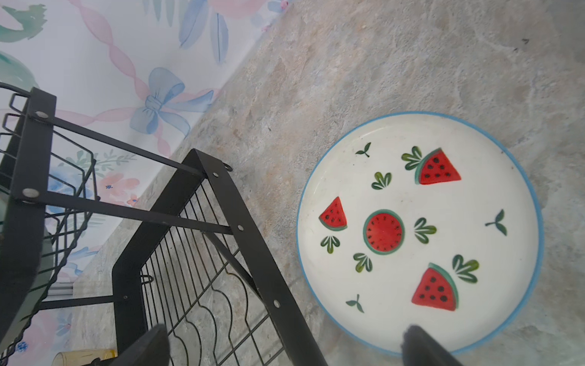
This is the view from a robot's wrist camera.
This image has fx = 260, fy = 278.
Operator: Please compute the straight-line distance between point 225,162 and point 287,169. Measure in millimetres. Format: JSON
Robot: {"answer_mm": 139}
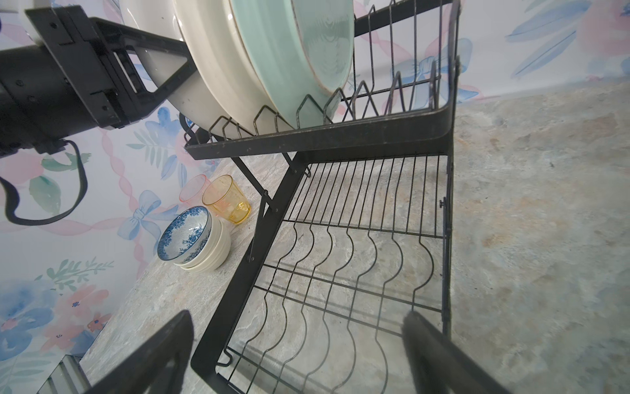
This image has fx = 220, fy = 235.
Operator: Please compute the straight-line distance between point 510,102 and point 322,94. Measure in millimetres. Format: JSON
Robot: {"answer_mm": 418}
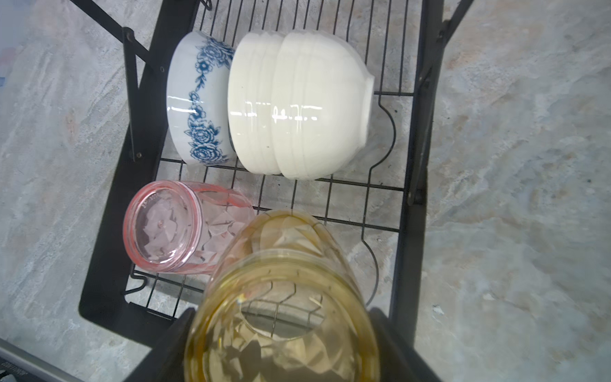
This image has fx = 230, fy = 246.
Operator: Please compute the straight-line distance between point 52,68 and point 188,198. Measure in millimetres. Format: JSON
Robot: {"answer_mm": 453}
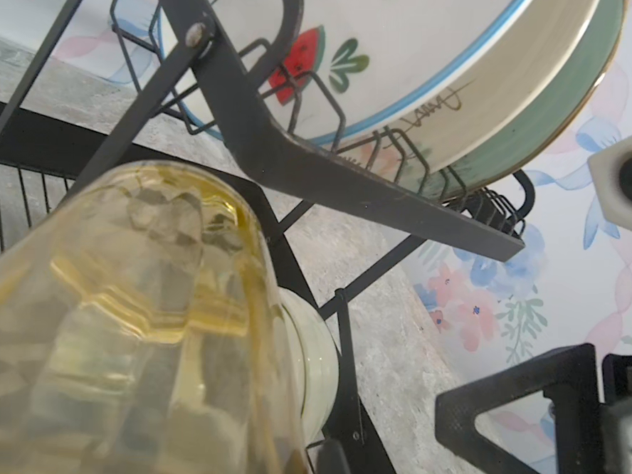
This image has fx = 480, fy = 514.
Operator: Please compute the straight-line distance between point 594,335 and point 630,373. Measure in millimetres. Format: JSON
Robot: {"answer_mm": 601}
